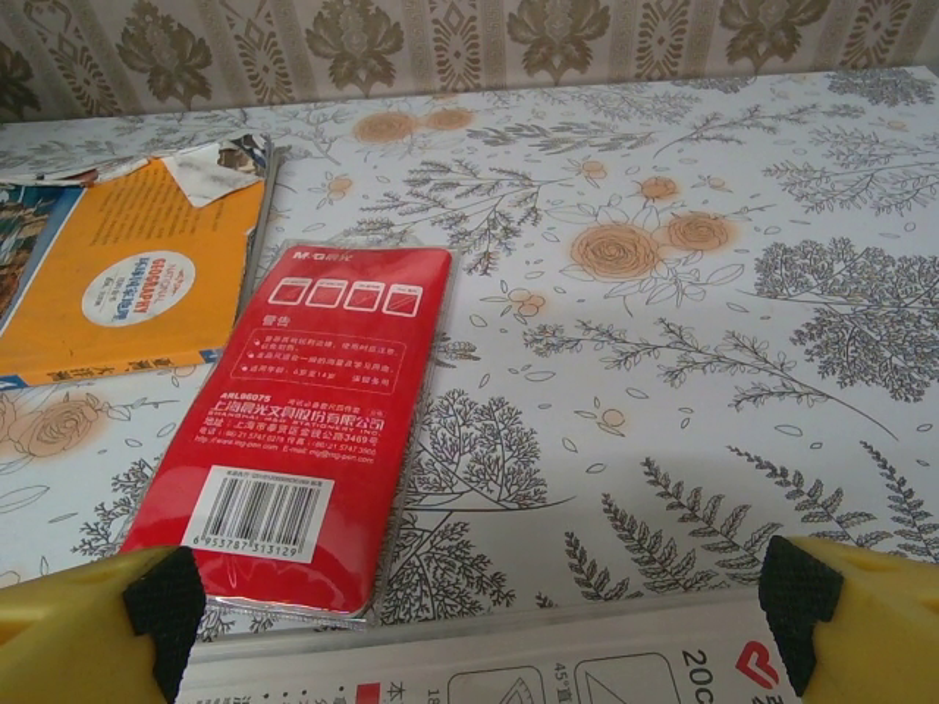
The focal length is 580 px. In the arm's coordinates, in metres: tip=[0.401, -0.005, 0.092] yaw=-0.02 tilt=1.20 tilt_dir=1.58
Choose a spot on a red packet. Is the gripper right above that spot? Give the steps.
Red packet: pixel (275, 483)
Where the gripper would land: (504, 690)
Offset right in the picture ≈ -0.071 m
Offset up in the picture ≈ 0.058 m
Picture right, in the arm's axes = (cos(yaw), sin(yaw)) = (cos(-0.02), sin(-0.02)) = (1.000, -0.020)
Picture up, in the arm's axes = (-sin(yaw), cos(yaw)) = (0.020, 1.000)
Move = offset right × picture right + offset up × picture up = -0.071 × (1.000, -0.020) + 0.058 × (0.020, 1.000) = (-0.070, 0.059) m
New position = tip + move = (0.401, -0.005) + (-0.070, 0.059) = (0.331, 0.054) m
Length of the move = √((-0.070)² + 0.059²) = 0.092 m
Lined up (within 0.02 m)? 0.092 ≥ 0.02, so no
